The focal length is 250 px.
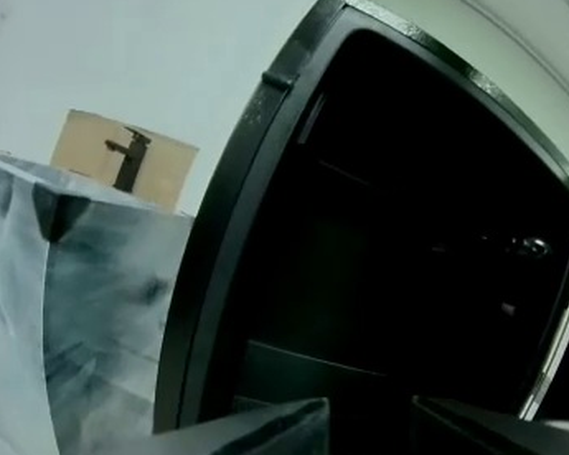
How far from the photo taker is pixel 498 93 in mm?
163

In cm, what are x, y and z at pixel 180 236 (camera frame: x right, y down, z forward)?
(-28.2, 1.8, 70.0)

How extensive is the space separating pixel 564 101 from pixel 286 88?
2.075 meters

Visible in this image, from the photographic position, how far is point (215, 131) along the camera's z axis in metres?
0.801

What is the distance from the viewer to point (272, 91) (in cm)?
16.2

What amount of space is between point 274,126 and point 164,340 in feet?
0.502

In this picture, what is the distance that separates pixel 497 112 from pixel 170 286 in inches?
31.53

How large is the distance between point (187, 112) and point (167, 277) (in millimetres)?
508

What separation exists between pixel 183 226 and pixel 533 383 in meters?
0.795

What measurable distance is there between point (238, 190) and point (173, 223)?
538 mm

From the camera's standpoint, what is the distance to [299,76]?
0.161 meters

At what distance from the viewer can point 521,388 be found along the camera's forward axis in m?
0.153

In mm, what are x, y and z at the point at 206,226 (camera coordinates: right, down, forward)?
(-47, -1, 158)

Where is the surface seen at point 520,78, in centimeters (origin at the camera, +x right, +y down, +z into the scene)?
(123.5, -96.9, 95.5)

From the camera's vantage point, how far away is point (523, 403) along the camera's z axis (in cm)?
14.7

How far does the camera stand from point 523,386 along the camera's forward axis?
15.3 centimetres

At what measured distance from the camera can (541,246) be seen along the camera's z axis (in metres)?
0.188

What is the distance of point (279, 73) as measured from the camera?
16.1cm
